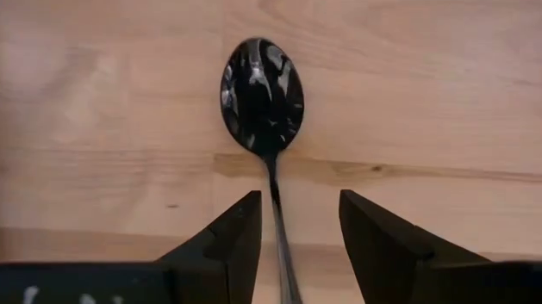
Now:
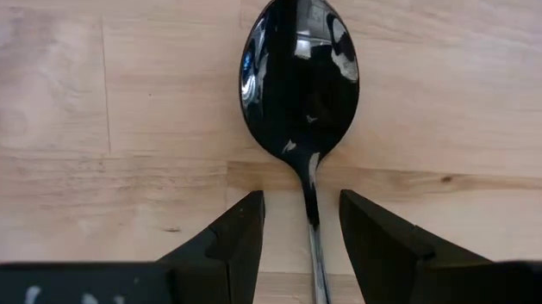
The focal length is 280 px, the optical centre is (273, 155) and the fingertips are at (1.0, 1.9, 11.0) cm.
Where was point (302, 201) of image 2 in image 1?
[268, 184]
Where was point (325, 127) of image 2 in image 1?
[282, 130]
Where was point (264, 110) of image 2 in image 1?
[238, 118]
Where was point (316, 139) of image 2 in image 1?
[276, 139]
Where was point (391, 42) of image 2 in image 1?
[329, 70]
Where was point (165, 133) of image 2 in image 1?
[169, 133]
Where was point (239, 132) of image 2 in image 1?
[222, 132]
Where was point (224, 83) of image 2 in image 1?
[210, 96]
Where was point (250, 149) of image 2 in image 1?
[230, 144]
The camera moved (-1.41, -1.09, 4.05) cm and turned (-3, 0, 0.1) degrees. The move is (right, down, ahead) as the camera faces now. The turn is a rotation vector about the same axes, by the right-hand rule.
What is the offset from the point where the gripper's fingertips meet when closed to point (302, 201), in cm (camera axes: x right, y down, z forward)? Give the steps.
Same point in image 1: (268, 184)
Lens distortion: small
Corrected for the turn = (268, 184) rotated by (3, 0, -0.1) degrees = (268, 169)
Disparity in x = 268 - 302 = -34 px
Pixels from centre = 268 - 273 = -5 px
Depth = (focal length * move right - pixels from centre * move ahead) / disparity = (280 * (-1.41) - (-5) * 4.05) / (-34) = (-394.8 - (-20.25)) / (-34) = -374.55 / (-34) = 11.0 cm
Right of the camera = (x - centre x) * depth / focal length = (302 - 273) * 11.0 / 280 = 1.1 cm
Down from the camera = (y - centre y) * depth / focal length = (201 - 155) * 11.0 / 280 = 1.8 cm
From the fingertips = (right, down, depth) - fingertips = (1.1, 1.8, 11.0) - (1.0, 1.9, 11.0) = (0.1, -0.1, 0.0) cm
Between the fingers? yes
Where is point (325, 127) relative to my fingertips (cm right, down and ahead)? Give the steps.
Same point in image 1: (282, 130)
Lens distortion: small
Corrected for the turn = (282, 130) rotated by (3, 0, -0.1) degrees = (282, 115)
Disparity in x = 282 - 325 = -43 px
Pixels from centre = 282 - 273 = 9 px
Depth = (focal length * move right - pixels from centre * move ahead) / disparity = (280 * (-1.41) - 9 * 4.05) / (-43) = (-394.8 - 36.45) / (-43) = -431.25 / (-43) = 10.0 cm
Right of the camera = (x - centre x) * depth / focal length = (325 - 273) * 10.0 / 280 = 1.9 cm
Down from the camera = (y - centre y) * depth / focal length = (127 - 155) * 10.0 / 280 = -1.0 cm
From the fingertips = (right, down, depth) - fingertips = (1.9, -1.0, 10.0) - (1.0, 1.9, 11.0) = (0.9, -2.9, -1.0) cm
Between the fingers? no
